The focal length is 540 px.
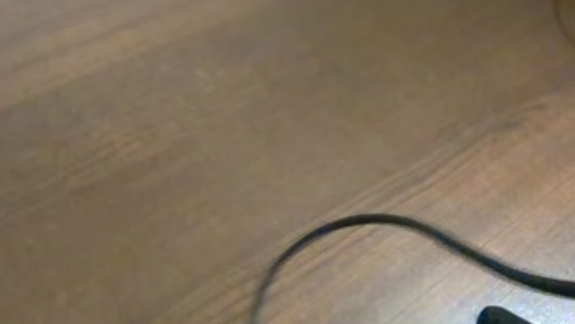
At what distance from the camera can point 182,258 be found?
1.466 feet

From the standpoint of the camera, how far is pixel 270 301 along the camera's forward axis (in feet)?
1.482

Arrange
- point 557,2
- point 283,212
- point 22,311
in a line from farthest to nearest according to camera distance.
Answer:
point 557,2, point 283,212, point 22,311

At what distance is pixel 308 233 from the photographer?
492 mm

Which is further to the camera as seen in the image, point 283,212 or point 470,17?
point 470,17

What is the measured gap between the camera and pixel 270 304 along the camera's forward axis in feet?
1.477

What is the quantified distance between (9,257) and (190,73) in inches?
9.79

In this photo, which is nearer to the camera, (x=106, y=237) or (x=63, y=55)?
(x=106, y=237)

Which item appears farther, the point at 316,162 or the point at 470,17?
the point at 470,17

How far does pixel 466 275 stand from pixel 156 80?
1.144 feet

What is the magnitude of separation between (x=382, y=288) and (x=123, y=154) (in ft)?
0.854

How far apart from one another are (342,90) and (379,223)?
155 millimetres

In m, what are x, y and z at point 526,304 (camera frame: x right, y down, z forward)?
(0.215, 0.130, 0.521)

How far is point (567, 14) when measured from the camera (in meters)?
0.774

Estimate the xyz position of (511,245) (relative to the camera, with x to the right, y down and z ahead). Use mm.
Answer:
(214, 80, 551)

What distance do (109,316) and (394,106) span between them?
36.4cm

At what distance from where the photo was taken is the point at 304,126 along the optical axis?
21.69 inches

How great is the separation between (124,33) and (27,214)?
0.220 m

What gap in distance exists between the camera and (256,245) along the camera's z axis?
47.2 centimetres

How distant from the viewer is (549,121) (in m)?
0.654

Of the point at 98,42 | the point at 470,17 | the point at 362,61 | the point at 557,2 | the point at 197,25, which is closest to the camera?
the point at 98,42

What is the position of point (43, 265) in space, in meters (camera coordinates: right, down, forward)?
(-0.195, 0.083, 0.411)

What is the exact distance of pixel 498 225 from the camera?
558 mm
